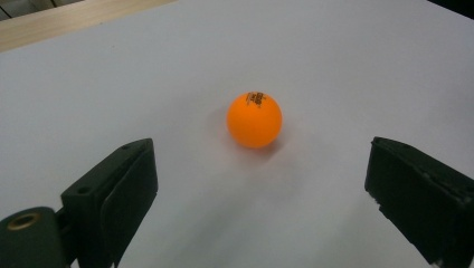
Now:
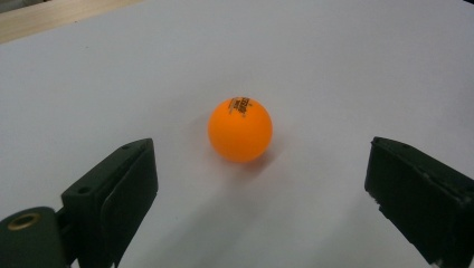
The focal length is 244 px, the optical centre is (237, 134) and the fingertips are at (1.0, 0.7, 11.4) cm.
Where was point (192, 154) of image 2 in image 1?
[210, 142]
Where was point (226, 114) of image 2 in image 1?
[244, 106]
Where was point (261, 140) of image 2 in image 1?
[272, 129]
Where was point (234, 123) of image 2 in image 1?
[250, 113]
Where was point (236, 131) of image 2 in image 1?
[252, 120]
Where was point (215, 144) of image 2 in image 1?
[232, 132]
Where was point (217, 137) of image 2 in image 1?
[235, 126]
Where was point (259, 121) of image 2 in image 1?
[272, 112]
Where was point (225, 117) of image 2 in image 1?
[243, 109]
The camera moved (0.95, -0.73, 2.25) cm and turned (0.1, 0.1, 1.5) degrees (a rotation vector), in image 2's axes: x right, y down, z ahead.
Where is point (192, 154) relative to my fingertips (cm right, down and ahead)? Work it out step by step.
In image 1: (210, 142)
Lens distortion: small
Without the rotation = (210, 142) rotated by (-0.1, -0.1, -1.5) degrees = (210, 143)
Disparity in x = 210 - 192 = 18 px
Pixels from centre = 210 - 237 = -27 px
Depth = (focal length · move right - pixels from centre · move ahead) / disparity = (244 · 0.95 - (-27) · 2.25) / 18 = (231.8 - (-60.75)) / 18 = 292.55 / 18 = 16.3 cm
Right of the camera = (x - centre x) · depth / focal length = (192 - 237) · 16.3 / 244 = -3.0 cm
Down from the camera = (y - centre y) · depth / focal length = (154 - 134) · 16.3 / 244 = 1.3 cm
Offset = (right, down, depth) - fingertips = (-3.0, 1.3, 16.3) - (1.0, 0.7, 11.4) = (-4.0, 0.6, 4.9) cm
Would closing now pinch that exact spot? no
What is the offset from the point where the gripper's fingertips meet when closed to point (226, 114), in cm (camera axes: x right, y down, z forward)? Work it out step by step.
In image 1: (244, 106)
Lens distortion: small
Without the rotation = (244, 106) rotated by (-0.1, -0.1, -1.5) degrees = (243, 106)
Disparity in x = 243 - 226 = 17 px
Pixels from centre = 243 - 237 = 6 px
Depth = (focal length · move right - pixels from centre · move ahead) / disparity = (244 · 0.95 - 6 · 2.25) / 17 = (231.8 - 13.5) / 17 = 218.3 / 17 = 12.8 cm
Right of the camera = (x - centre x) · depth / focal length = (226 - 237) · 12.8 / 244 = -0.6 cm
Down from the camera = (y - centre y) · depth / focal length = (114 - 134) · 12.8 / 244 = -1.0 cm
Offset = (right, down, depth) - fingertips = (-0.6, -1.0, 12.8) - (1.0, 0.7, 11.4) = (-1.6, -1.7, 1.4) cm
Would closing now pinch that exact spot? no
